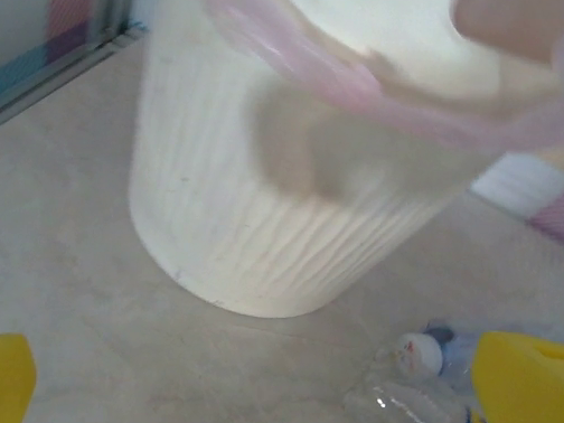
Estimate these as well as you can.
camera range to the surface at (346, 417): 31.3 cm
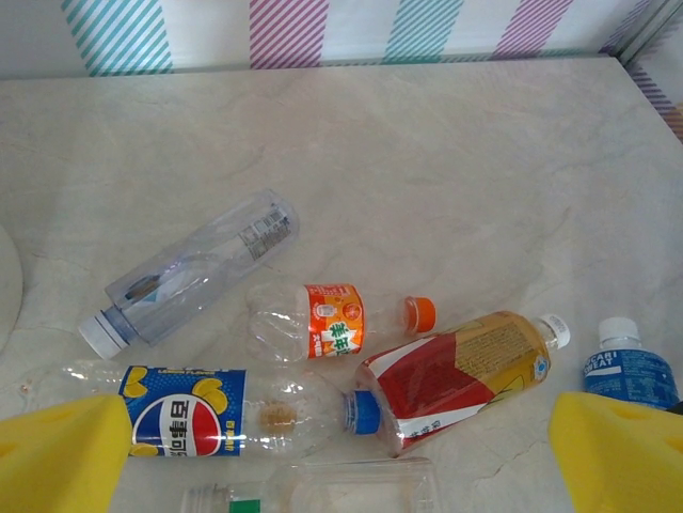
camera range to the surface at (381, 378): 28.7 cm
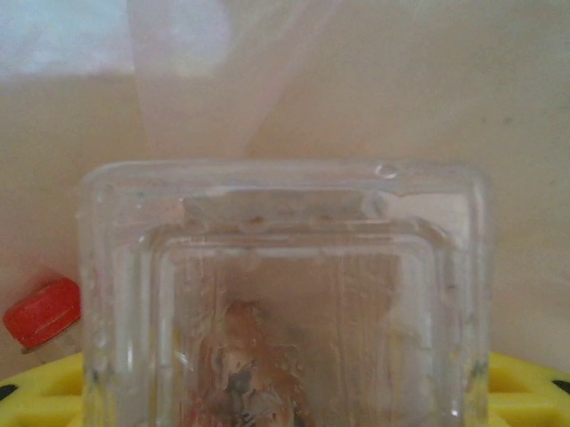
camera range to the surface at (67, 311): 15.1 cm
